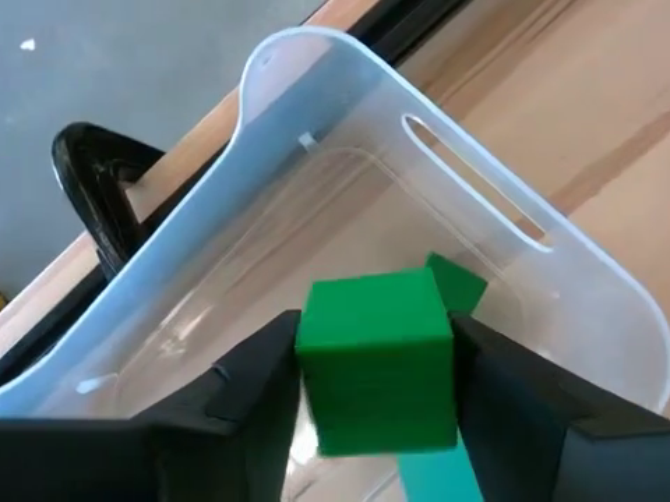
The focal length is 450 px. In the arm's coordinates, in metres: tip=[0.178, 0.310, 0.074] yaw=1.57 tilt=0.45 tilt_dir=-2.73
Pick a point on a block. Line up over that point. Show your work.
Block: pixel (373, 343)
Where the gripper would land: (379, 334)
Gap right in the image ≈ 0.001 m
Gap up in the image ≈ 0.001 m
Image right, in the arm's axes = (cos(yaw), sin(yaw)) = (cos(1.57), sin(1.57)) = (0.001, 1.000)
Image up, in the arm's axes = (-sin(yaw), cos(yaw)) = (-1.000, 0.001)
Move = gap right · image right + gap up · image up = 0.001 · (0.001, 1.000) + 0.001 · (-1.000, 0.001) = (-0.001, 0.001) m
Target = tip + move = (0.178, 0.310) + (-0.001, 0.001) = (0.177, 0.311) m
Length of the move = √((-0.001)² + 0.001²) = 0.001 m
Lined up already (within 0.02 m)? 0.001 < 0.02, so yes
